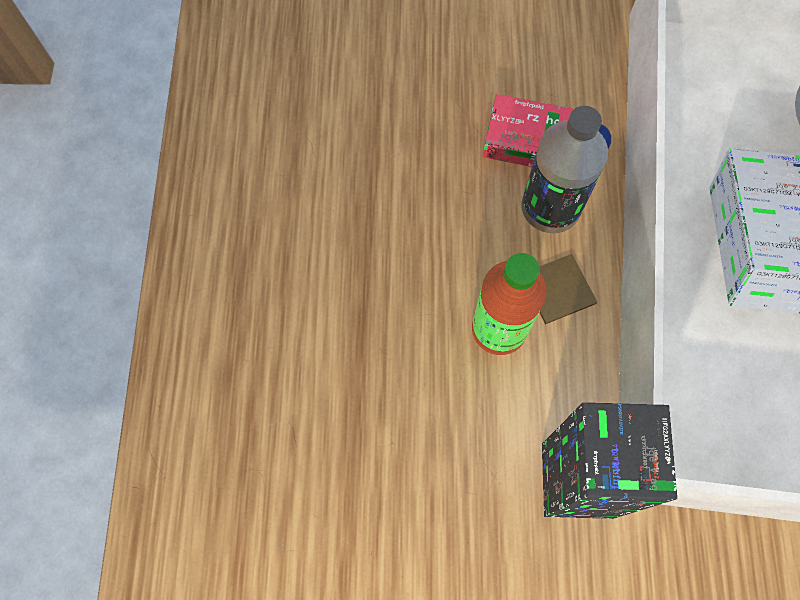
Query: Give me the depth of the bottle located at x=565, y=171. (in cm) Roughly is fine. Digits only.
Result: 76
Query: Quick one: depth of the box located at x=519, y=128 in cm? Roughly is fine. Digits only.
Result: 89
Query: Depth ordering question: the tile located at x=564, y=289 in front of the spot at x=153, y=49 relative to the camera? Write 1 for yes and 0 for no.
Result: 1
Query: Work out how far the spot at x=696, y=416 is from the camera's viewpoint. (in cm) Roughly is fine. Digits only.
Result: 80
Query: which of the spot at x=589, y=513 and the spot at x=737, y=334 does the camera see from farther away
Result: spot at x=737, y=334
Query: What is the depth value of the spot at x=289, y=17 in cm? Roughly is fine. Digits only.
Result: 98
Query: Report the point-to-point distance between the tile located at x=564, y=289 and the bottle located at x=565, y=171. (in cm) Roughly is fine. Digits only.
Result: 15
